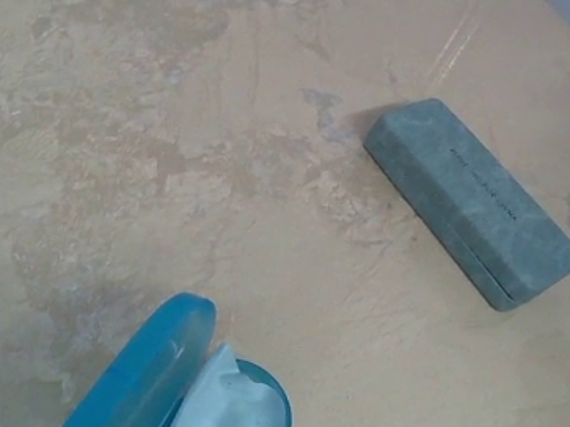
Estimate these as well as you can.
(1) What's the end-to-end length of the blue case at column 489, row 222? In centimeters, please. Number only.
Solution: 15.7
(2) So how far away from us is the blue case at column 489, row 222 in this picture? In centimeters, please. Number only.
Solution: 39.8
